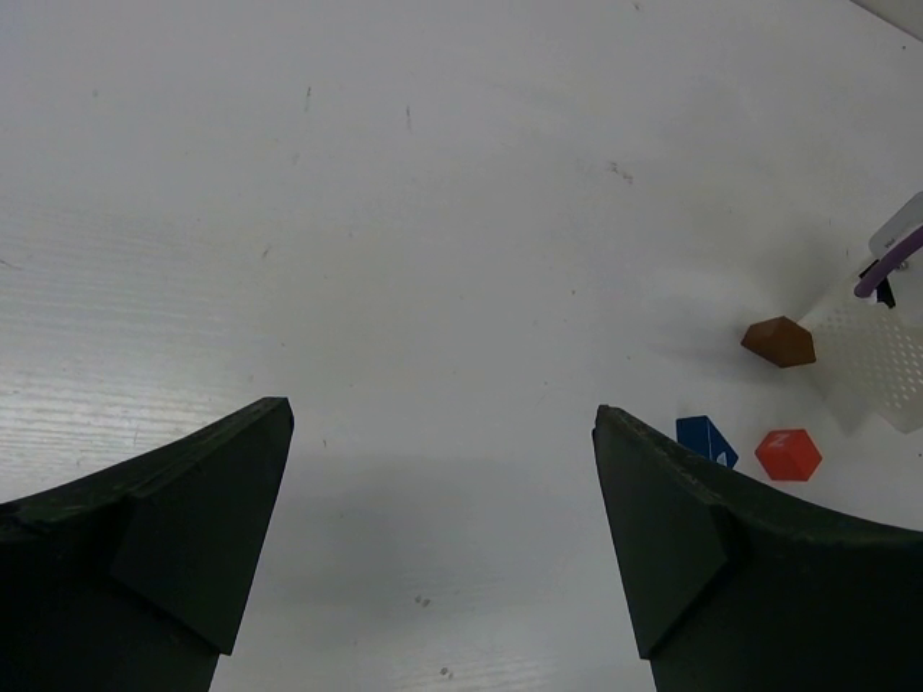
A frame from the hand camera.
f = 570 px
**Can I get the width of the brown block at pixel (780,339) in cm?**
About 3.7 centimetres

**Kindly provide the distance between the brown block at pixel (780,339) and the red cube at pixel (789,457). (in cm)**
About 9.2 centimetres

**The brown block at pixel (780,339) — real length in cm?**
About 5.7 centimetres

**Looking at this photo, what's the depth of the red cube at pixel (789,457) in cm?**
About 42.5 centimetres

